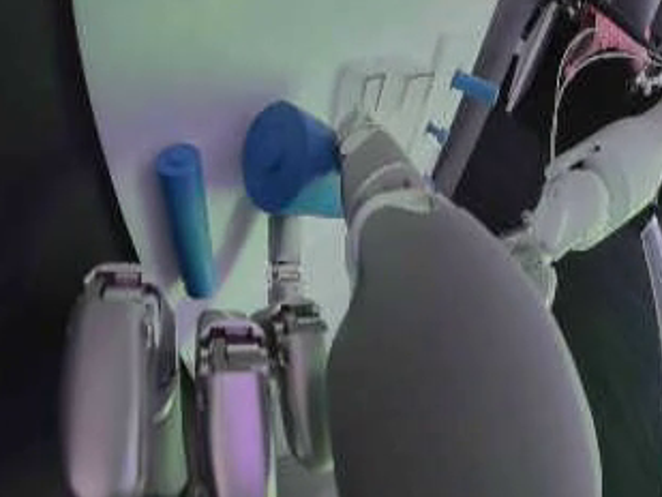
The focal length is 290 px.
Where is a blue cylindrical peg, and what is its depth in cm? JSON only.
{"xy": [187, 217], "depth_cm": 8.1}
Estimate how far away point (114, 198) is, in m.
0.074
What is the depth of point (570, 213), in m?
0.317
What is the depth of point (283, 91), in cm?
10.7
